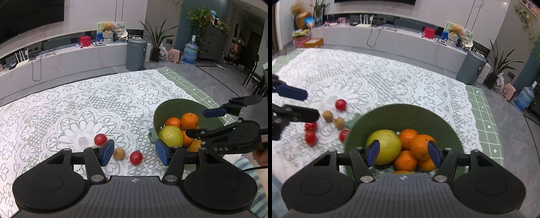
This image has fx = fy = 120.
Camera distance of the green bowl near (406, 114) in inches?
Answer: 9.8
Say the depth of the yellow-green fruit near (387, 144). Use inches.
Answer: 8.0
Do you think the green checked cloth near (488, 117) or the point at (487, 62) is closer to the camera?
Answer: green checked cloth near (488, 117)
